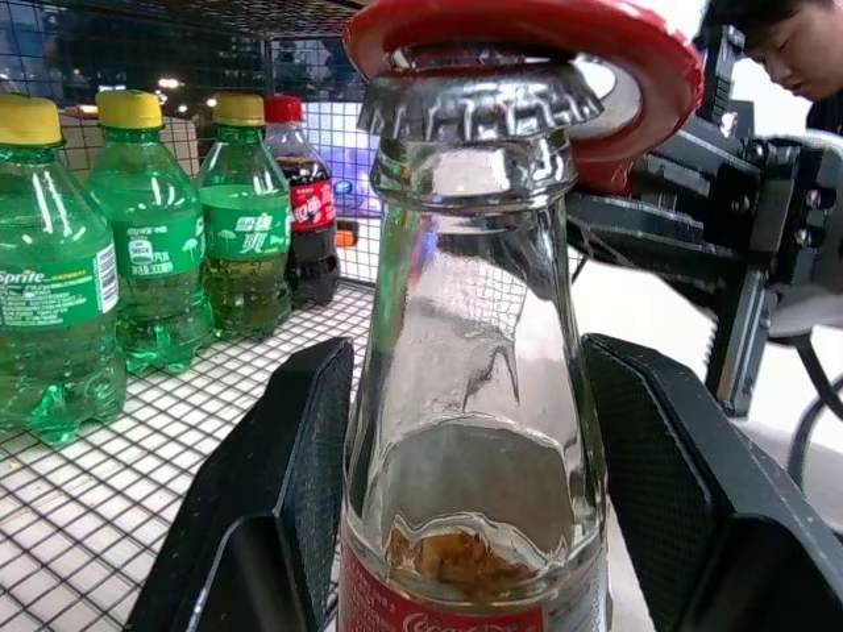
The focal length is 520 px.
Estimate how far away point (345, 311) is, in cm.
43.5
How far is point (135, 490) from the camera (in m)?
0.24
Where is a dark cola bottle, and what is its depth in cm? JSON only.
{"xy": [311, 263], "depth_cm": 40.9}
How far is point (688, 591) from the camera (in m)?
0.07
